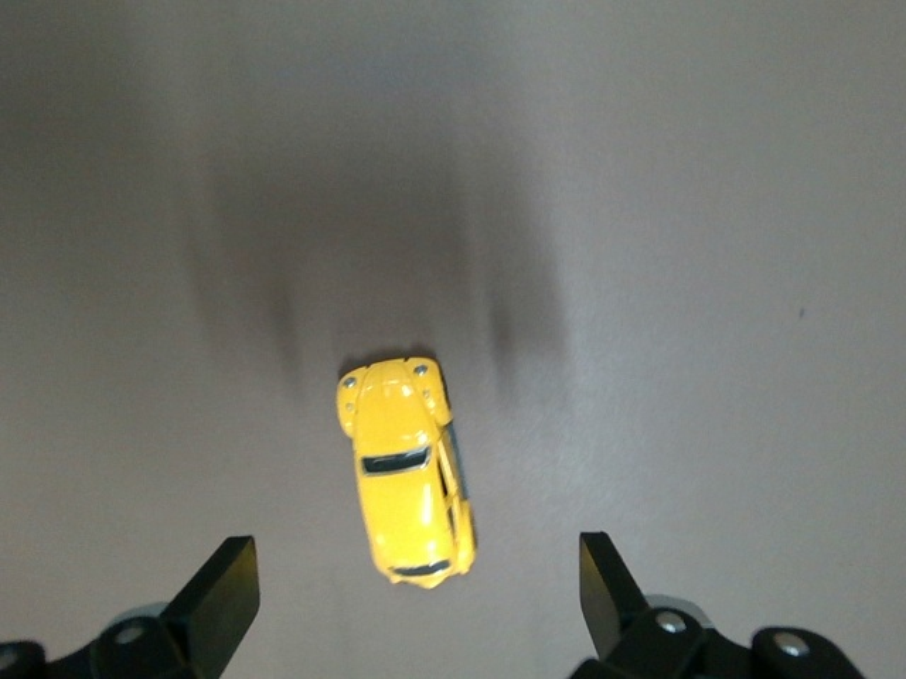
Relative to the gripper's current aim, how far over and up or down is the yellow beetle car at (404, 473)? I need it in cm. Digits only. Use signs: + is right and down. [-0.9, -0.3]
How far does the hand have to reach forward to get level with the yellow beetle car at (404, 473)? I need it in cm. Digits only. 4.9
